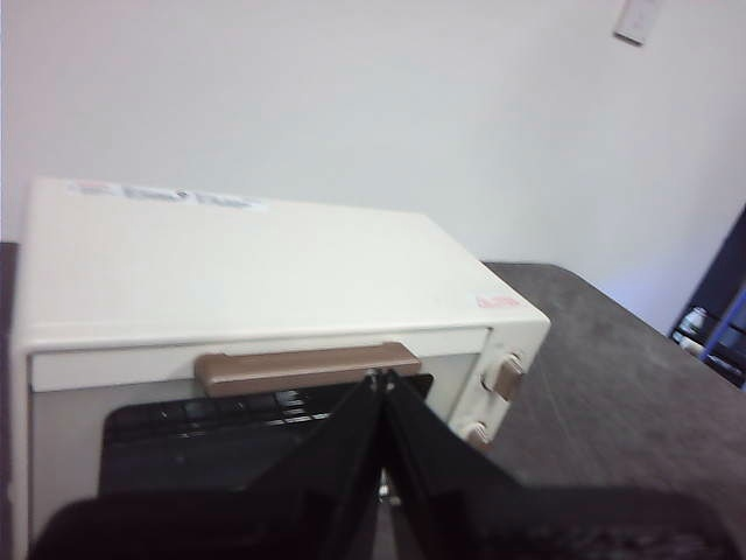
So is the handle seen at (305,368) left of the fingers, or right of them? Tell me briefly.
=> Going by the photo, left.
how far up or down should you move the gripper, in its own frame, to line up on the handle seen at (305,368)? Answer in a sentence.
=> You'd move 3.0 in down.
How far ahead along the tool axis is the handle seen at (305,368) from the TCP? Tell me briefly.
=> Close to 6.0 in.
